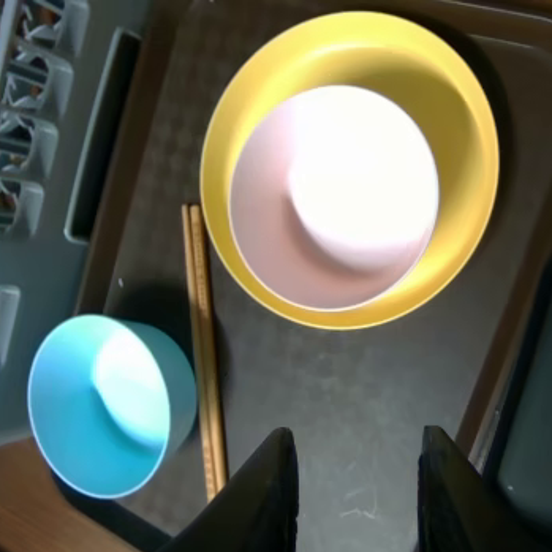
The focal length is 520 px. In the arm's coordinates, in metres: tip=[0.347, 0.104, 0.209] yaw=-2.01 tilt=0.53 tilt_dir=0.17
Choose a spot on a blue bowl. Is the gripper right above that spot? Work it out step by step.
Blue bowl: at (111, 377)
Where the gripper would land: (469, 341)
Offset right in the image ~ -0.259 m
Offset up in the image ~ -0.038 m
Image right, in the arm's axes = (cos(yaw), sin(yaw)) = (cos(-2.01), sin(-2.01)) = (-0.425, -0.905)
Image up, in the arm's axes = (-sin(yaw), cos(yaw)) = (0.905, -0.425)
Move = offset right * image right + offset up * image up = -0.259 * (-0.425, -0.905) + (-0.038) * (0.905, -0.425) = (0.076, 0.251) m
New position = tip + move = (0.347, 0.104) + (0.076, 0.251) = (0.423, 0.355) m
Length of the move = sqrt(0.076**2 + 0.251**2) = 0.262 m
Lined up (within 0.02 m)? 0.262 >= 0.02, so no
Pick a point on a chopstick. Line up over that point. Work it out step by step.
Chopstick: at (195, 250)
Where the gripper would land: (469, 341)
Offset right in the image ~ -0.184 m
Offset up in the image ~ 0.055 m
Image right, in the arm's axes = (cos(yaw), sin(yaw)) = (cos(-2.01), sin(-2.01)) = (-0.425, -0.905)
Image up, in the arm's axes = (-sin(yaw), cos(yaw)) = (0.905, -0.425)
Move = offset right * image right + offset up * image up = -0.184 * (-0.425, -0.905) + 0.055 * (0.905, -0.425) = (0.128, 0.143) m
New position = tip + move = (0.347, 0.104) + (0.128, 0.143) = (0.475, 0.247) m
Length of the move = sqrt(0.128**2 + 0.143**2) = 0.192 m
Lined up before the move (within 0.02 m)? 0.192 >= 0.02, so no
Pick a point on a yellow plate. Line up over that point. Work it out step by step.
Yellow plate: at (367, 49)
Where the gripper would land: (469, 341)
Offset right in the image ~ -0.061 m
Offset up in the image ~ 0.175 m
Image right, in the arm's axes = (cos(yaw), sin(yaw)) = (cos(-2.01), sin(-2.01)) = (-0.425, -0.905)
Image up, in the arm's axes = (-sin(yaw), cos(yaw)) = (0.905, -0.425)
Move = offset right * image right + offset up * image up = -0.061 * (-0.425, -0.905) + 0.175 * (0.905, -0.425) = (0.184, -0.019) m
New position = tip + move = (0.347, 0.104) + (0.184, -0.019) = (0.531, 0.085) m
Length of the move = sqrt(0.184**2 + (-0.019)**2) = 0.185 m
Lined up before the move (within 0.02 m)? 0.185 >= 0.02, so no
